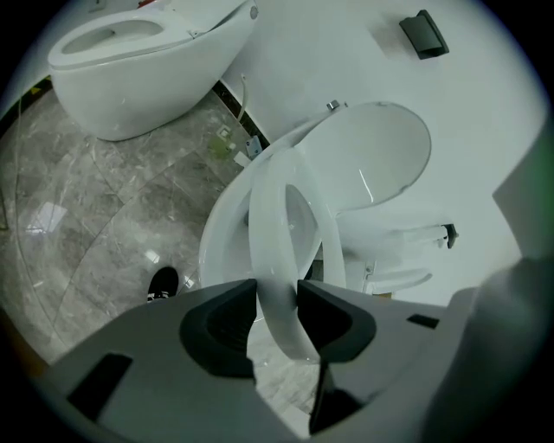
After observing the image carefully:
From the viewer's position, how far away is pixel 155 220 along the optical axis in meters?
0.42

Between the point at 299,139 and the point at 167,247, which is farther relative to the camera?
the point at 167,247

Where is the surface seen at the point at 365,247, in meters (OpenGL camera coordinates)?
(0.838, -0.266, -1.051)

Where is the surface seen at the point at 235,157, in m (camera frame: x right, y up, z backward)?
(-0.232, 0.353, -0.685)

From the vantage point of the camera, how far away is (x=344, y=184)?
1.402ft

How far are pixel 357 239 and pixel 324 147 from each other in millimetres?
966

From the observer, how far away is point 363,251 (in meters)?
1.10

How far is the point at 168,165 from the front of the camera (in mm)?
457

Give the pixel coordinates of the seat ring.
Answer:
(272, 226)

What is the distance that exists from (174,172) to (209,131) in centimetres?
30.7

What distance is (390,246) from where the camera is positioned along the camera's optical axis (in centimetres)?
88.3

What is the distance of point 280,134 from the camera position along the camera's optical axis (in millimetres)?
706

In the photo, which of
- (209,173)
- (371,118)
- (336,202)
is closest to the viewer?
(371,118)

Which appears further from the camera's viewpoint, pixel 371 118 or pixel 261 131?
pixel 261 131

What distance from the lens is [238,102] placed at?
63.0cm

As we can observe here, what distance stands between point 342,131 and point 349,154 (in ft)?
0.25

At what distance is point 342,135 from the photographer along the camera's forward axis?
32.3 centimetres

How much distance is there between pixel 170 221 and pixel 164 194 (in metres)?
0.12
